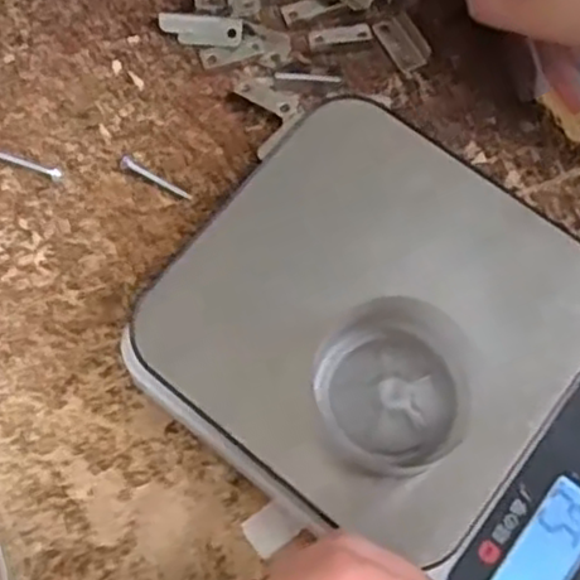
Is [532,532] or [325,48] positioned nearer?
[532,532]

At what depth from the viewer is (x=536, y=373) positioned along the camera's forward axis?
0.303 m

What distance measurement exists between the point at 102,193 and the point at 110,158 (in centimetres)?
1.7

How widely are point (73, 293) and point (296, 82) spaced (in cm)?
13.6

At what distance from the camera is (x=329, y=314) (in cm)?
30.5

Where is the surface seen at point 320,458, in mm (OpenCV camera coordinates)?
(10, 58, 295)

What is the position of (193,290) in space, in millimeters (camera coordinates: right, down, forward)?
(-35, 0, 307)

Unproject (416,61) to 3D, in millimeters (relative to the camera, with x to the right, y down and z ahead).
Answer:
(58, -104, 385)

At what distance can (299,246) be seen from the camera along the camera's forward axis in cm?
31.0

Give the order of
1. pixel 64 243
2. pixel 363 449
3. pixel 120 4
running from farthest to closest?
pixel 120 4 → pixel 64 243 → pixel 363 449

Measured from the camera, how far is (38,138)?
36.5cm

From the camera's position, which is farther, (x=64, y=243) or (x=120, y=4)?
(x=120, y=4)

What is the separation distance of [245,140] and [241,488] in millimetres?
148

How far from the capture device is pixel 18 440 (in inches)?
12.77

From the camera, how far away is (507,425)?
0.970ft

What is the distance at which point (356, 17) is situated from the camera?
0.392 meters

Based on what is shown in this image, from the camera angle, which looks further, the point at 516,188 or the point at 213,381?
the point at 516,188

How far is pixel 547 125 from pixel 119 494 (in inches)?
9.46

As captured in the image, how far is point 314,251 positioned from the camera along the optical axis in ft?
1.015

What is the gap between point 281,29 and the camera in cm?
38.6

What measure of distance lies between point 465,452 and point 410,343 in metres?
0.041

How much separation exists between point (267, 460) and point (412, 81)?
0.615 feet

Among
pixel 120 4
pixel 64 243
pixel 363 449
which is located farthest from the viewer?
pixel 120 4
